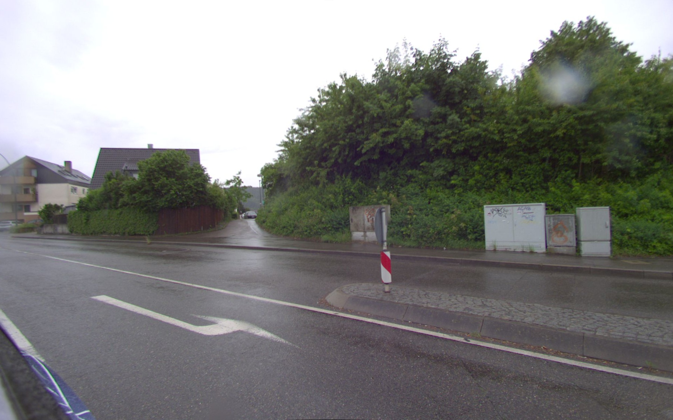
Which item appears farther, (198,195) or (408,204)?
(198,195)

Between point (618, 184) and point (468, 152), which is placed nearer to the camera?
point (618, 184)

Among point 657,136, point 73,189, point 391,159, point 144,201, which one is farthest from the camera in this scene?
point 73,189

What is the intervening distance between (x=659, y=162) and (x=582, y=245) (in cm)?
569

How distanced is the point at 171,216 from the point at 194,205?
1.59m

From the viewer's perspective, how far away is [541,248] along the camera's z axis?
1115 cm

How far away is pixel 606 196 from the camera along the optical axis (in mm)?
12198

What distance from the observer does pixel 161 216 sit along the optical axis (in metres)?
22.7

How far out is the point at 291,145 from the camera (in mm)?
22473

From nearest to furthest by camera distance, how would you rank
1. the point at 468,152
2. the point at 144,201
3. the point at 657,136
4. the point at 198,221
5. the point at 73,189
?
1. the point at 657,136
2. the point at 468,152
3. the point at 144,201
4. the point at 198,221
5. the point at 73,189

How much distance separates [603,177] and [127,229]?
88.0 feet

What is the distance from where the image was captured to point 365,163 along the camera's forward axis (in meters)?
17.6

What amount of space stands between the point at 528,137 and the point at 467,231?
4806mm

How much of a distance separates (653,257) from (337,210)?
11.3 metres

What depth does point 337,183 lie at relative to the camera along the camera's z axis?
17.3 meters

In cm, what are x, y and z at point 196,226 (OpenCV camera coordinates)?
(-906, 113, 2346)

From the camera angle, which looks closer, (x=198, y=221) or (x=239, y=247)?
(x=239, y=247)

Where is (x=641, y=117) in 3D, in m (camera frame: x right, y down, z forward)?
(11.04, -3.15, 12.43)

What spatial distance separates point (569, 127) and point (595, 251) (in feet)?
16.1

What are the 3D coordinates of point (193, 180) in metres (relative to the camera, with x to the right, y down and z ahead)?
(-8.92, -1.81, 22.62)

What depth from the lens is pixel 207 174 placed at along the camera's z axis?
928 inches

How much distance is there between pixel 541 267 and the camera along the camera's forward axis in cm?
899

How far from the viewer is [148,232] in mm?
23004
